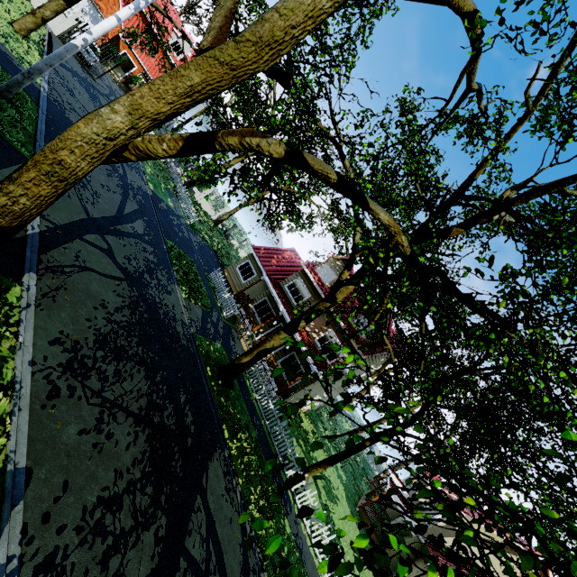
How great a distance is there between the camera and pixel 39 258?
7277 millimetres

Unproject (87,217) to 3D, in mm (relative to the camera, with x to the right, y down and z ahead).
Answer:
(-7214, -2534, 10328)

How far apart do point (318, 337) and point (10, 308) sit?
53.2 feet

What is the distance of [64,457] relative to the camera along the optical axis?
5203mm

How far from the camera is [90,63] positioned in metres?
21.1

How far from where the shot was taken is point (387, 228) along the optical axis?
539 centimetres

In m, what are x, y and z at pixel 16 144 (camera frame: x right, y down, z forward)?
(-8.40, -4.44, 8.91)

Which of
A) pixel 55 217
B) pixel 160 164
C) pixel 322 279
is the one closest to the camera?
pixel 55 217

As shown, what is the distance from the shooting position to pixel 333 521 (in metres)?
15.8

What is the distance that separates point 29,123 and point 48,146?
384 inches

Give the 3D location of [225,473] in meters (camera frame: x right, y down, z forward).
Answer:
(-2.06, 6.10, 9.50)

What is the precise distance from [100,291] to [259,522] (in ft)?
27.9

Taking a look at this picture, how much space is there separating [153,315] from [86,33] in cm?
937

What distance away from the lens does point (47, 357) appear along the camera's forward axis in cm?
598

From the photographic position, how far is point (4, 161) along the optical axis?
794 centimetres

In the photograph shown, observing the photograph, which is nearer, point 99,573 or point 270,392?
point 99,573

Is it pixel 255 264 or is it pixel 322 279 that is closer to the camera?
pixel 322 279

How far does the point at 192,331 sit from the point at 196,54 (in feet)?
36.3

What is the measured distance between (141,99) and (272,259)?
2199cm

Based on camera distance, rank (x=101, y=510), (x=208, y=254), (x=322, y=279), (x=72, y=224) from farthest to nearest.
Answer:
(x=208, y=254) > (x=322, y=279) > (x=72, y=224) > (x=101, y=510)

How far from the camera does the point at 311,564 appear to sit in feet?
36.4

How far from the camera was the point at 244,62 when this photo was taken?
147 inches
